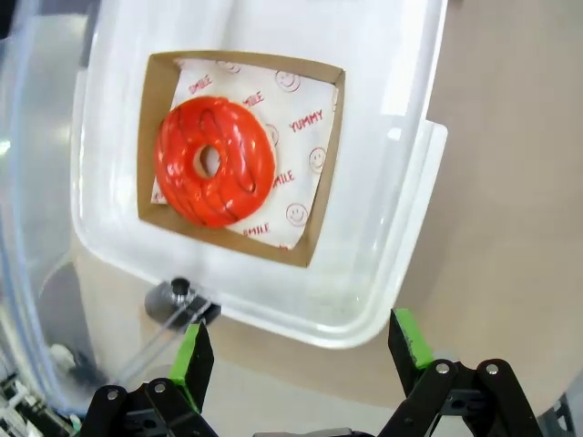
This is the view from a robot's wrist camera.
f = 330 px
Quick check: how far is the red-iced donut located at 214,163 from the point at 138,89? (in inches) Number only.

4.2

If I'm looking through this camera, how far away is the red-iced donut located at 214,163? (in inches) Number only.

8.8

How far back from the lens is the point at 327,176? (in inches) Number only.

8.9

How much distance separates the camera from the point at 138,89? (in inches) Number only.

9.6

